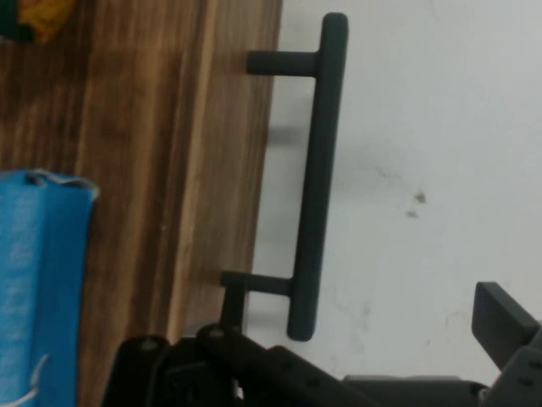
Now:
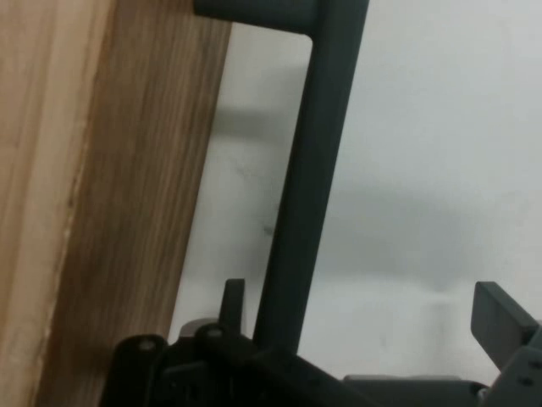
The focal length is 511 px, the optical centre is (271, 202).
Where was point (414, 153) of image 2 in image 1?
[514, 146]
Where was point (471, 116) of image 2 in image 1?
out of view
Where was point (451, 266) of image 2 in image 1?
out of view
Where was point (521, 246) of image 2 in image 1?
out of view
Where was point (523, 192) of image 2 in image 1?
out of view
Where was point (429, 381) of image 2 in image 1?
on the gripper
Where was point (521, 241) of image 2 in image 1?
out of view
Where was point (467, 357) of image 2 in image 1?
out of view
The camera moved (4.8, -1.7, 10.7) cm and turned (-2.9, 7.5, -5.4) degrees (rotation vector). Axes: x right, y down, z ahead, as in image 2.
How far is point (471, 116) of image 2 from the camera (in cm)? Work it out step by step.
Same point in image 1: out of view, so can't triangulate
Estimated depth ≈ 22.6 cm
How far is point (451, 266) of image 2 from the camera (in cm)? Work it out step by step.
Same point in image 1: out of view, so can't triangulate
Estimated depth ≈ 22.4 cm
